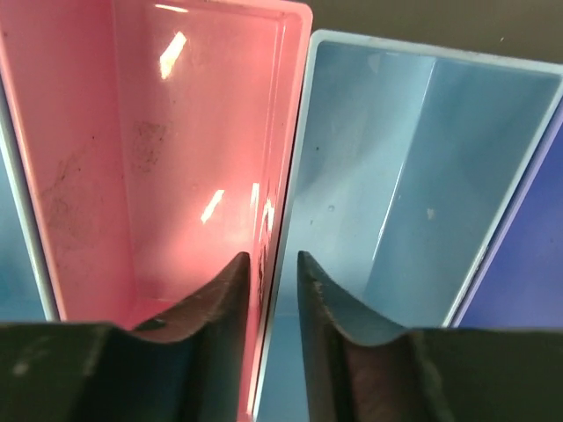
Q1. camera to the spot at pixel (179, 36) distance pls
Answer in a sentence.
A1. Looking through the camera, the spot at pixel (179, 36) is about 14.1 centimeters away.

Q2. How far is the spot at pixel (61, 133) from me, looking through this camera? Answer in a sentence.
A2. The depth at the spot at pixel (61, 133) is 10.7 centimeters.

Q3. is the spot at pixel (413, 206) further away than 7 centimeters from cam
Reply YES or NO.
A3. YES

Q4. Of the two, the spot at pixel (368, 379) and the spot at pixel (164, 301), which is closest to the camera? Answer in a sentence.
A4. Of the two, the spot at pixel (368, 379) and the spot at pixel (164, 301), the one nearest the camera is the spot at pixel (368, 379).

